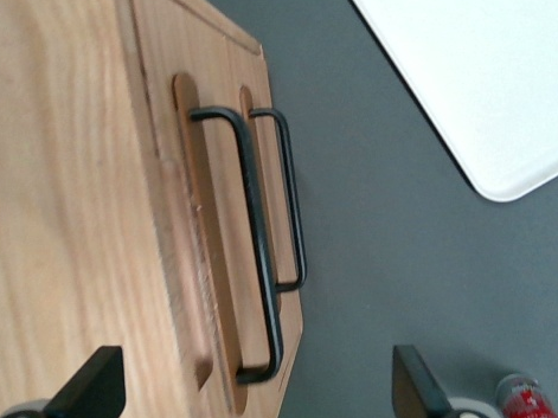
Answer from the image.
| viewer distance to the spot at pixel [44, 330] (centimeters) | 23.6 |
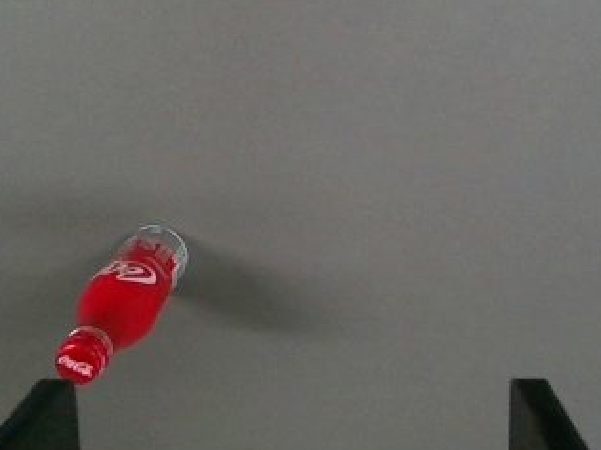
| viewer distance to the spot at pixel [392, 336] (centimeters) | 63.9 |
